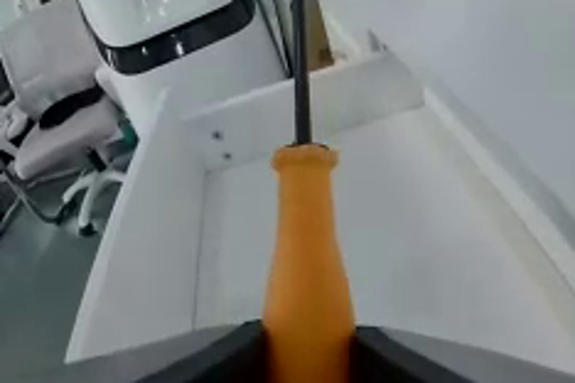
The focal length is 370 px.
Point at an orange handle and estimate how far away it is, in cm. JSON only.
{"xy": [305, 317], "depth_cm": 9.9}
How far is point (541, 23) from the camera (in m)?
0.28
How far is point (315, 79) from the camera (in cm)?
40.7
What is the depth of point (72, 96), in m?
1.46
